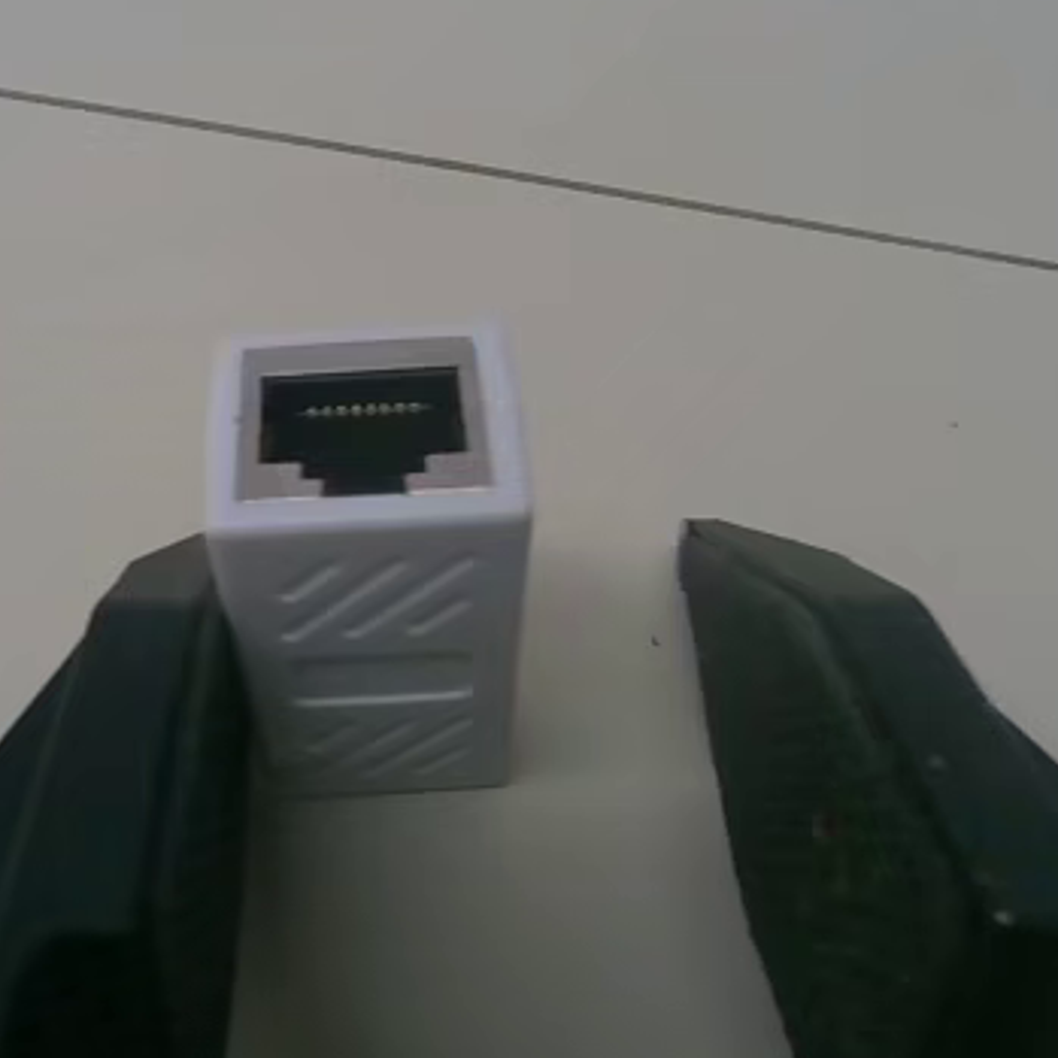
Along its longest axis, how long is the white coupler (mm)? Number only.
35
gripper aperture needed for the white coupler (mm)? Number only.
20
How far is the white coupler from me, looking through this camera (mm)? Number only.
77
